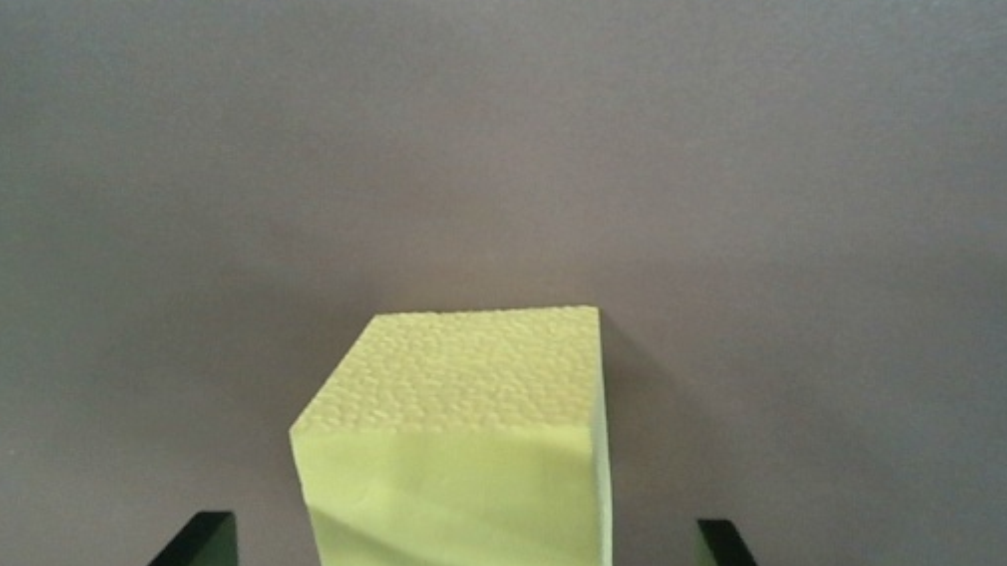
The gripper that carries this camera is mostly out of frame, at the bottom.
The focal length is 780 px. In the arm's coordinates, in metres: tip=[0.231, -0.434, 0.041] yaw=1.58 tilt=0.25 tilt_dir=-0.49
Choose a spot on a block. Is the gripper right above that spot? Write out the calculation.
Block: at (453, 465)
Where the gripper would land: (466, 557)
Offset right in the image ≈ 0.001 m
Offset up in the image ≈ 0.032 m
Image right, in the arm's axes = (cos(yaw), sin(yaw)) = (cos(1.58), sin(1.58)) = (-0.009, 1.000)
Image up, in the arm's axes = (-sin(yaw), cos(yaw)) = (-1.000, -0.009)
Move = offset right × image right + offset up × image up = 0.001 × (-0.009, 1.000) + 0.032 × (-1.000, -0.009) = (-0.032, 0.001) m
Goal = tip + move = (0.231, -0.434) + (-0.032, 0.001) = (0.199, -0.433) m
Length of the move = √((-0.032)² + 0.001²) = 0.032 m
Lined up (within 0.02 m)? 0.032 ≥ 0.02, so no
